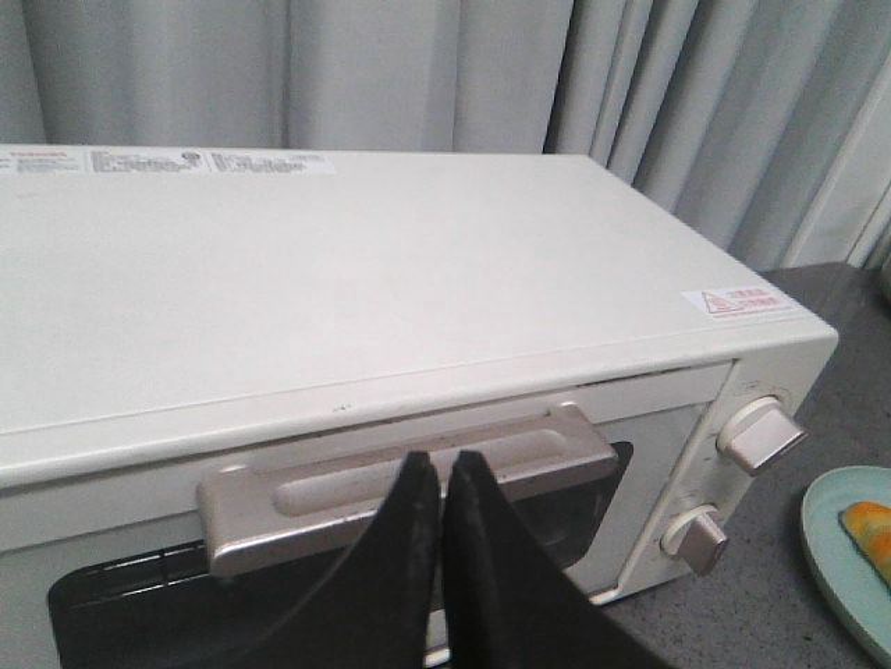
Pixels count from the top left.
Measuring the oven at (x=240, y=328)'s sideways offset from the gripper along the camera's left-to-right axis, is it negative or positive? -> negative
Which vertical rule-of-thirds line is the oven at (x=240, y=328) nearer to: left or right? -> left
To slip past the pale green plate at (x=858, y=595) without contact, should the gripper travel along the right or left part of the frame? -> left
